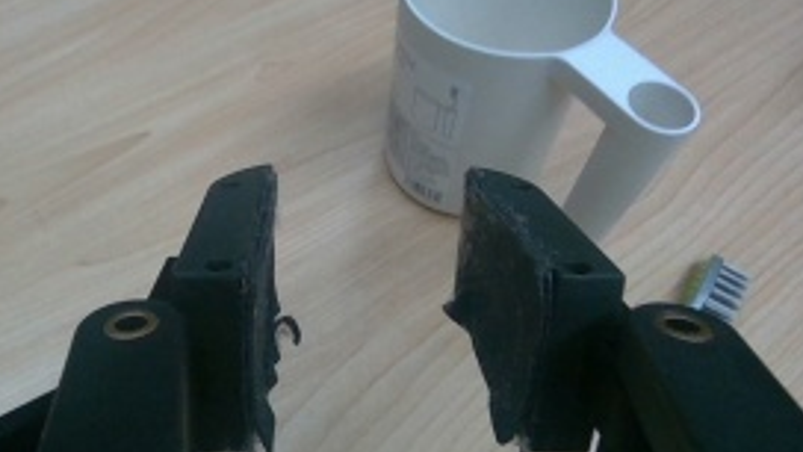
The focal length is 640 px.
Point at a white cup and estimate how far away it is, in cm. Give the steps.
Location: (506, 87)
Opposite edges: (397, 54), (696, 106)
Size in the image = sqrt((696 - 397)^2 + (106 - 54)^2) = 303 px
Actual size ≈ 9.8 cm
Depth = focal length * actual size / size in the image = 640 * 9.8 / 303 = 20.7 cm
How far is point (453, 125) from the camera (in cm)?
23.6
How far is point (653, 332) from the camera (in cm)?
6.9
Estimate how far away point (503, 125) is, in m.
0.229
